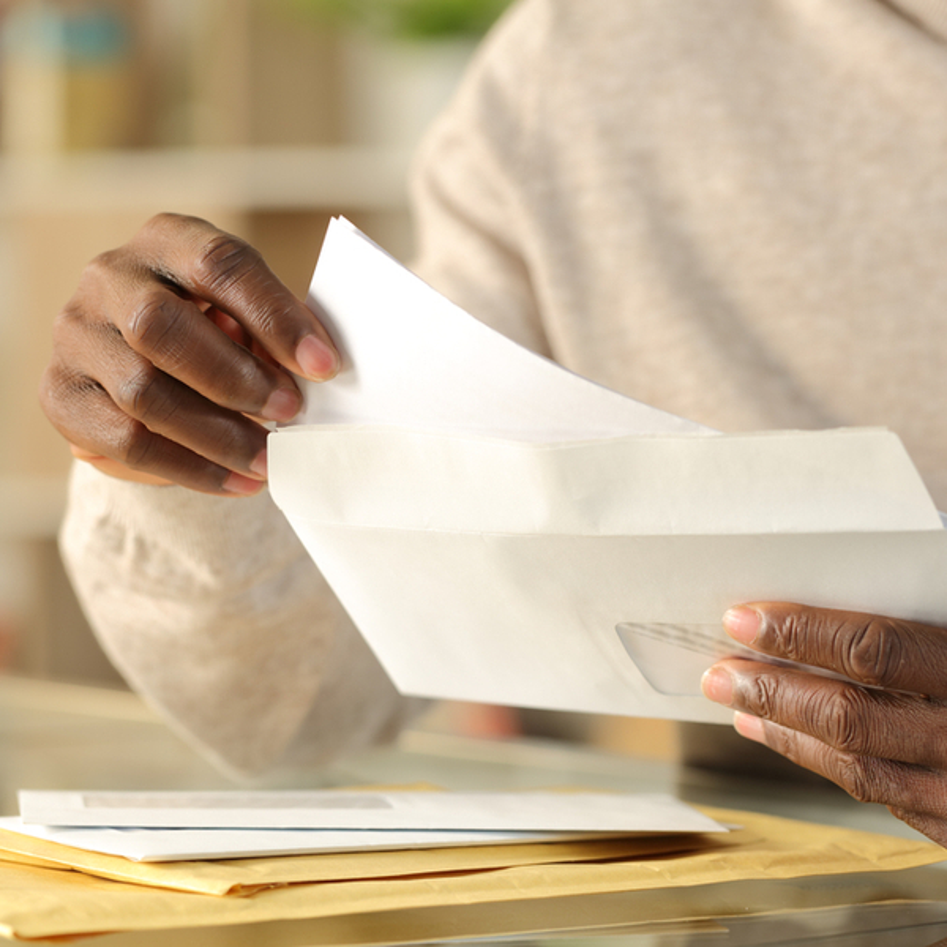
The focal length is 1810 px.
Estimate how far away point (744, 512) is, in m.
0.512
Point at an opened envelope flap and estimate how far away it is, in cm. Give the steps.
Position in the image: (602, 482)
Edge pixels: (275, 477), (924, 486)
Size in the image = sqrt((924 - 275)^2 + (486 - 477)^2) = 649 px
Real size ≈ 18.6 cm
Distance from the camera = focal length * real size / size in the image = 1810 * 18.6 / 649 = 51.9 cm
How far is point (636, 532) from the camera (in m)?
0.523
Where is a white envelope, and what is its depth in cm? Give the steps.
Position in the image: (370, 813)
Edge pixels: (19, 804), (725, 827)
Size in the image = sqrt((725 - 19)^2 + (827 - 804)^2) = 706 px
Real size ≈ 22.5 cm
Distance from the camera = focal length * real size / size in the image = 1810 * 22.5 / 706 = 57.7 cm
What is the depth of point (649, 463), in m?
0.515
